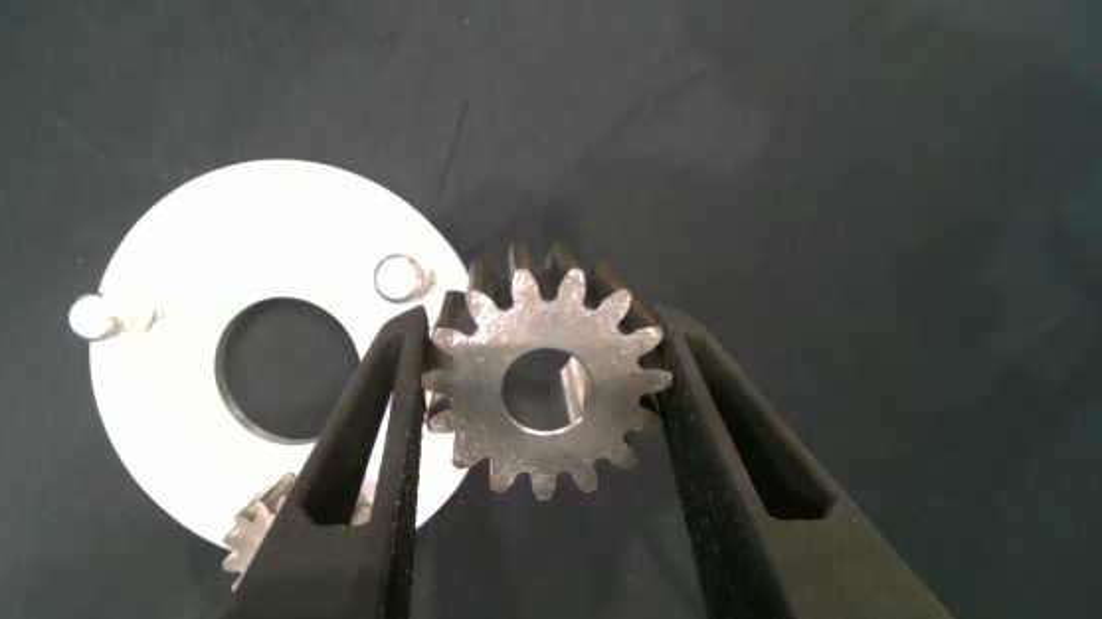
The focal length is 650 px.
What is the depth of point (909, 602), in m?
0.07
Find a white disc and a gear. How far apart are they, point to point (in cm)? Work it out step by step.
White disc: pixel (277, 228), depth ≈ 20.7 cm
Gear: pixel (541, 325), depth ≈ 10.2 cm
Gap across the image ≈ 8.3 cm
Depth gap = 20.7 - 10.2 = 10.5 cm
Distance = sqrt(gap across the image^2 + depth gap^2) = sqrt(8.3^2 + 10.5^2) = 13.4 cm
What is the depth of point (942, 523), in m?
0.22
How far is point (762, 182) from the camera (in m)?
0.20
